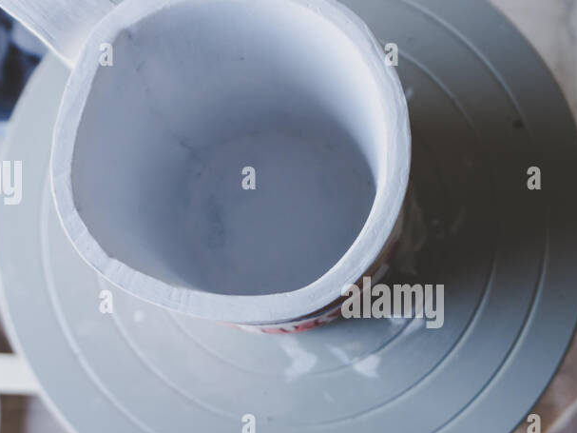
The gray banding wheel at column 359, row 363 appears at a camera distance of 12 inches.
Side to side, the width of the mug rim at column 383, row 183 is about 4 inches.
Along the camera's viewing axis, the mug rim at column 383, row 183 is 10 inches out.
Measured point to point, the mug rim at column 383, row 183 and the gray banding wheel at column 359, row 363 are 3 inches apart.
